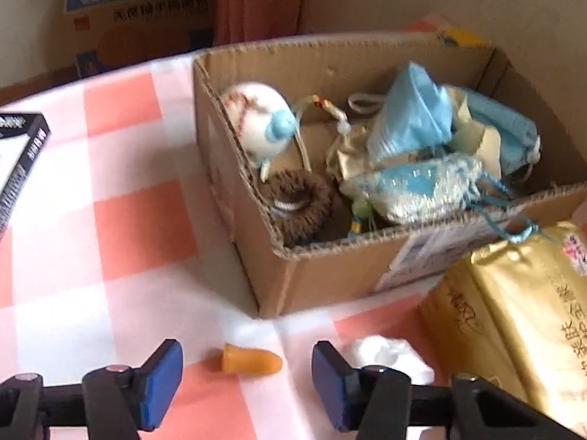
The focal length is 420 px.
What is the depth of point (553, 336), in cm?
14.5
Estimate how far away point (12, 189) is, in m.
0.23
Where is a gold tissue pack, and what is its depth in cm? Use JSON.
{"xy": [530, 315], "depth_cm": 15.0}
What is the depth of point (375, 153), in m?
0.21
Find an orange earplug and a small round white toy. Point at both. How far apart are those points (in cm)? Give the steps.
Orange earplug: pixel (243, 360), depth ≈ 18.7 cm
Small round white toy: pixel (265, 125), depth ≈ 20.8 cm
Gap in the image plane ≈ 11.5 cm
Depth gap = 20.8 - 18.7 = 2.1 cm
Straight-line distance = √(gap in the image plane² + depth gap²) = √(11.5² + 2.1²) = 11.7 cm
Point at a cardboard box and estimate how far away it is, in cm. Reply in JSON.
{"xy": [333, 269], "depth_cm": 16.7}
